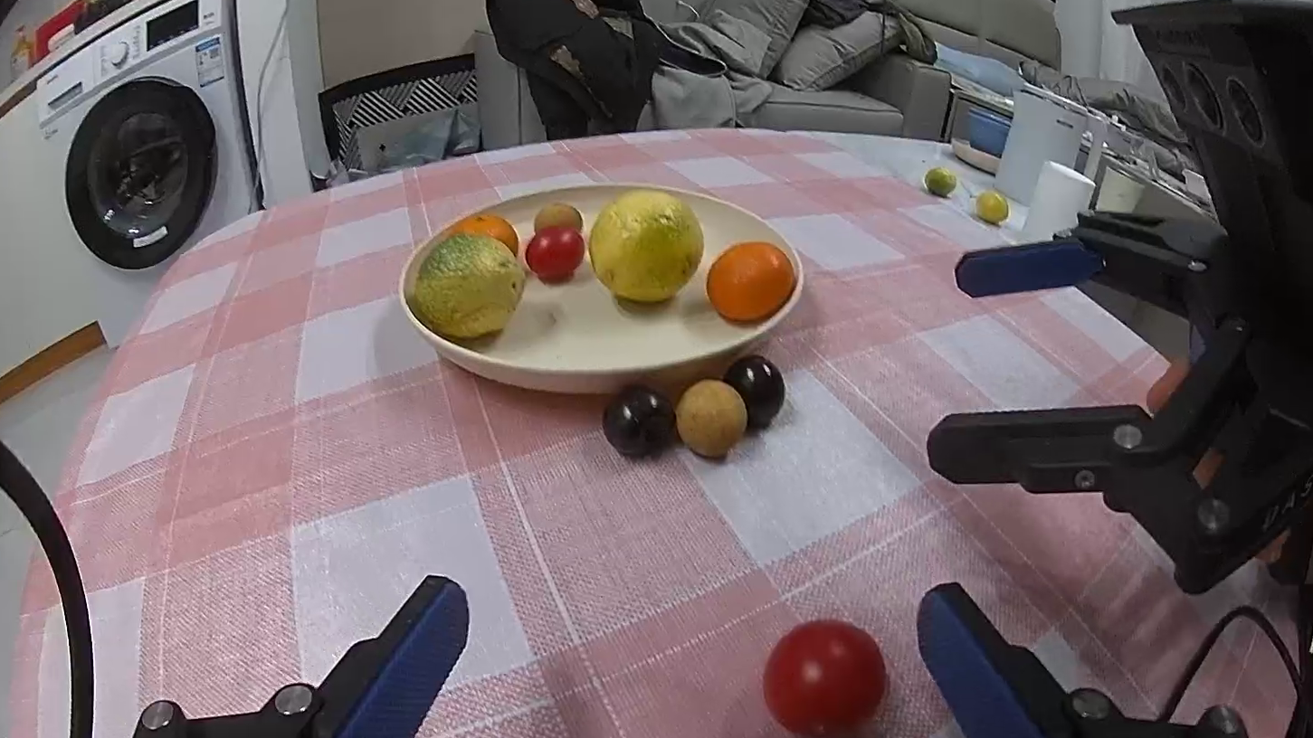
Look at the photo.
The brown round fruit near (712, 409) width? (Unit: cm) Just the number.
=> 2.5
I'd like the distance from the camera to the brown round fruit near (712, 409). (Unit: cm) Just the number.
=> 19.1
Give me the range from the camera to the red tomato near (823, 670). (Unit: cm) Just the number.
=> 11.8
